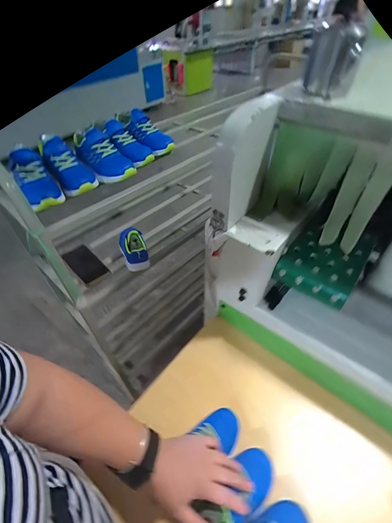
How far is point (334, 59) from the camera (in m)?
0.405
